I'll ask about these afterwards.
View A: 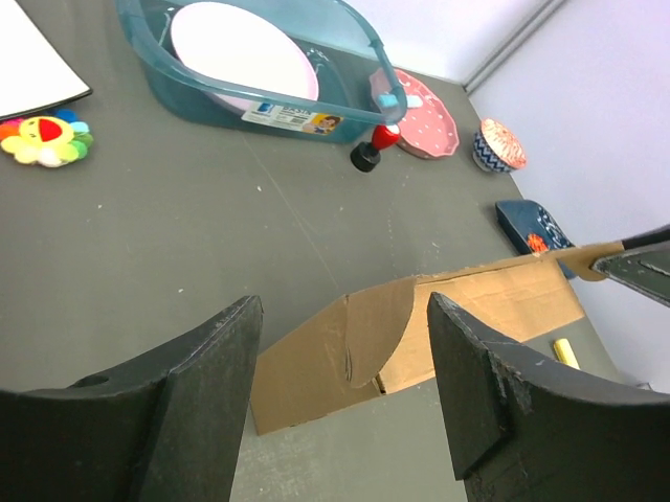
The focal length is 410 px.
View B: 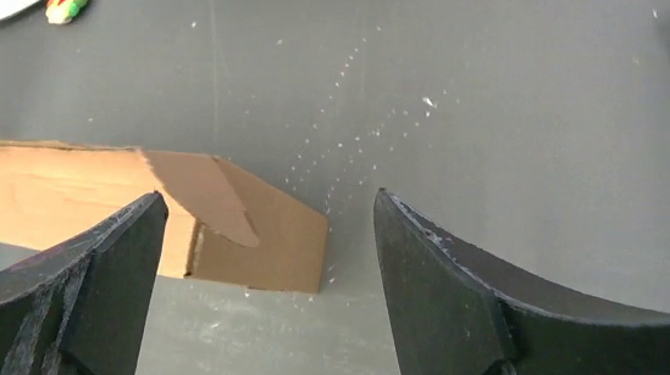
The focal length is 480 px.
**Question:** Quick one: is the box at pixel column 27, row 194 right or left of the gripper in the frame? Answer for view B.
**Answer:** Left

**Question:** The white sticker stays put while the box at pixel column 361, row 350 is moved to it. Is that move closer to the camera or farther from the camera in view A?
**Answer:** Farther

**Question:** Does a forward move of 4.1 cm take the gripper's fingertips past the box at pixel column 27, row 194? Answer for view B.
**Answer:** No

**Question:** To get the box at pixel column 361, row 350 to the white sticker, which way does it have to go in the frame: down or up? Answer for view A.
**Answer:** Up

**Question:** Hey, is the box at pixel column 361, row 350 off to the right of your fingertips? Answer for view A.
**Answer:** Yes

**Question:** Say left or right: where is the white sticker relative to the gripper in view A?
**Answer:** Left

